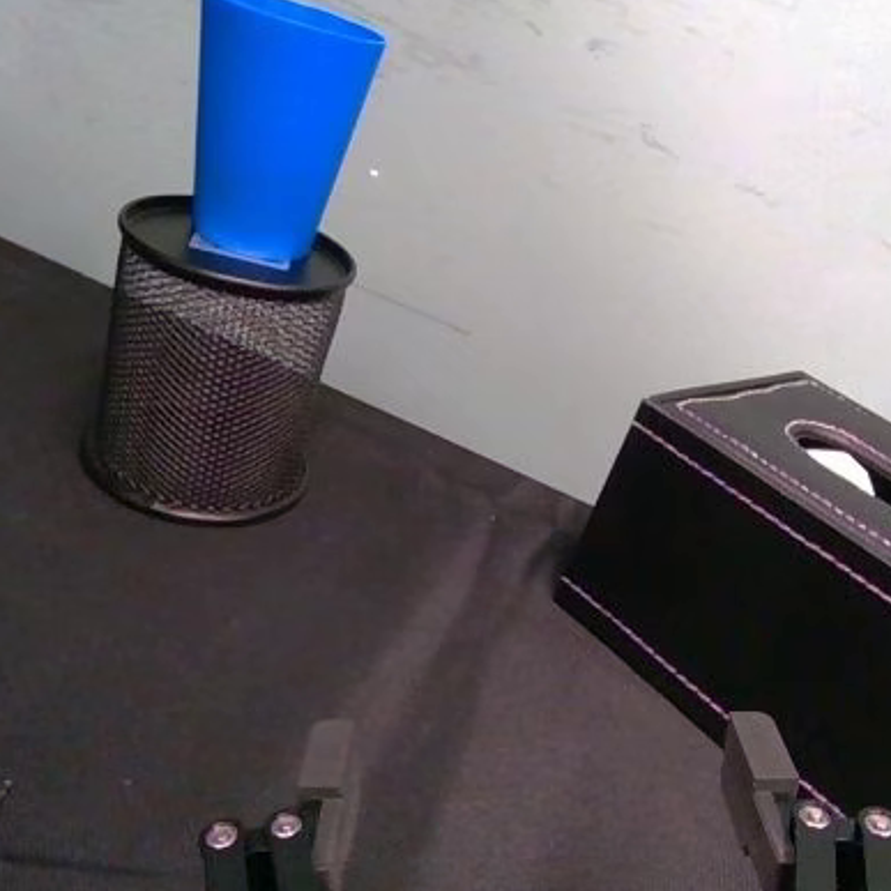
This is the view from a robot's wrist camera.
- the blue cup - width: 2.0 inches
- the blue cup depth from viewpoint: 11.2 inches
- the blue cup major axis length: 3.7 inches
